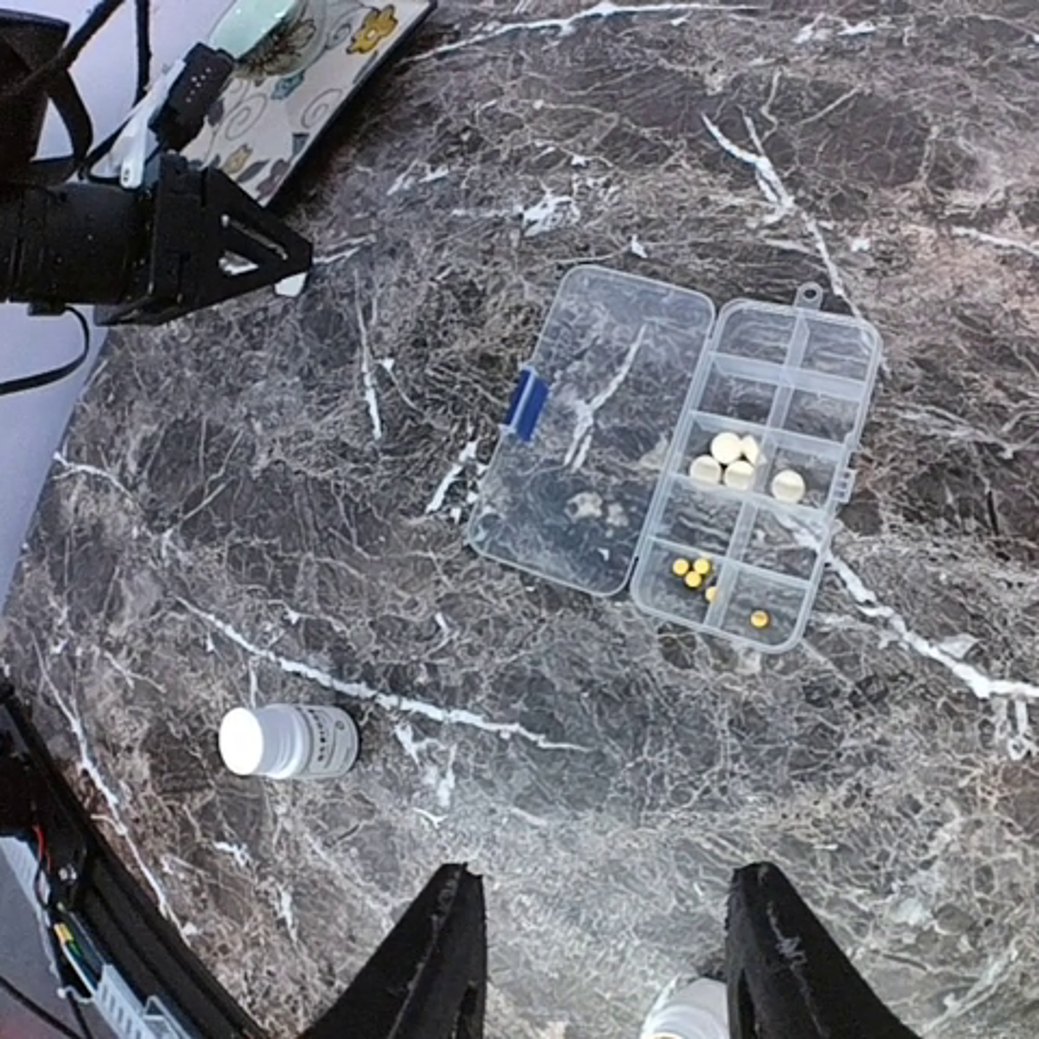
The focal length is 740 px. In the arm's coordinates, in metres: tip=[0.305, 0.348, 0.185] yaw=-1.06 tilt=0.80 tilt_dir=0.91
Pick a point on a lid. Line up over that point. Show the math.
Lid: pixel (568, 485)
Where the gripper would land: (787, 789)
Offset right in the image ≈ -0.086 m
Offset up in the image ≈ 0.124 m
Image right, in the arm's axes = (cos(yaw), sin(yaw)) = (cos(-1.06), sin(-1.06)) = (0.489, -0.872)
Image up, in the arm's axes = (-sin(yaw), cos(yaw)) = (0.872, 0.489)
Move = offset right * image right + offset up * image up = -0.086 * (0.489, -0.872) + 0.124 * (0.872, 0.489) = (0.066, 0.136) m
Target = tip + move = (0.305, 0.348) + (0.066, 0.136) = (0.371, 0.484) m
Distance to move = sqrt(0.066^2 + 0.136^2) = 0.151 m
Lined up before moving (within 0.02 m)? 0.151 >= 0.02, so no
